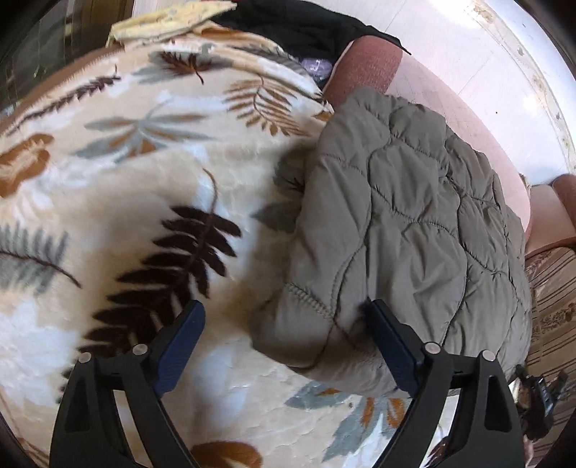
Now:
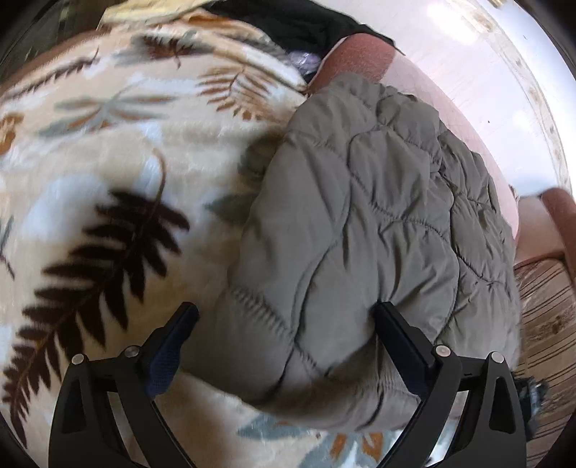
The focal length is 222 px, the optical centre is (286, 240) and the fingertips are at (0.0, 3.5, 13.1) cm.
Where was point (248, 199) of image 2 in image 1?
[286, 207]
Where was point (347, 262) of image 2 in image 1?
[369, 260]
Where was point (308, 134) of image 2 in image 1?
[335, 156]
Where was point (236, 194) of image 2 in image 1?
[276, 203]
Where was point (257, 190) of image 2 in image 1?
[293, 201]
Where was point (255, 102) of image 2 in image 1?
[279, 114]
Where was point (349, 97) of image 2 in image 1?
[364, 114]
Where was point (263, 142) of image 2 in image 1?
[293, 154]
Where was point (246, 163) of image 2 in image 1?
[279, 174]
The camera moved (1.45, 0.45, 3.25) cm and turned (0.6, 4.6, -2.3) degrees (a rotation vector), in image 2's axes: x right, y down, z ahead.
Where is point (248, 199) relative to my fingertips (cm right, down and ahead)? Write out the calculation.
Same point in image 1: (286, 207)
Lens distortion: small
With the camera's turn undone = (286, 207) rotated by (-0.6, -4.6, 2.3) degrees = (269, 209)
Disparity in x = 269 - 248 = 21 px
Pixels from centre = 269 - 286 = -17 px
Depth = (focal length · move right - pixels from centre · move ahead) / disparity = (222 · 1.45 - (-17) · 3.25) / 21 = (321.9 - (-55.25)) / 21 = 377.15 / 21 = 18.0 cm
Right of the camera = (x - centre x) · depth / focal length = (248 - 286) · 18.0 / 222 = -3.1 cm
Down from the camera = (y - centre y) · depth / focal length = (199 - 240) · 18.0 / 222 = -3.3 cm
Offset = (right, down, depth) - fingertips = (-3.1, -3.3, 18.0) - (0.0, 3.5, 13.1) = (-3.1, -6.8, 4.9) cm
Would closing now pinch that exact spot? no
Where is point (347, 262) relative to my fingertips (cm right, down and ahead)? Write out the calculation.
Same point in image 1: (369, 260)
Lens distortion: small
With the camera's turn undone = (369, 260) rotated by (-0.6, -4.6, 2.3) degrees = (348, 265)
Disparity in y = 265 - 262 = 3 px, too small to triangulate
Estimated depth ≈ 11.2 cm
Right of the camera ≈ 3.2 cm
Down from the camera ≈ 1.2 cm
Offset = (right, down, depth) - fingertips = (3.2, 1.2, 11.2) - (0.0, 3.5, 13.1) = (3.2, -2.3, -1.9) cm
Would closing now pinch that exact spot? no
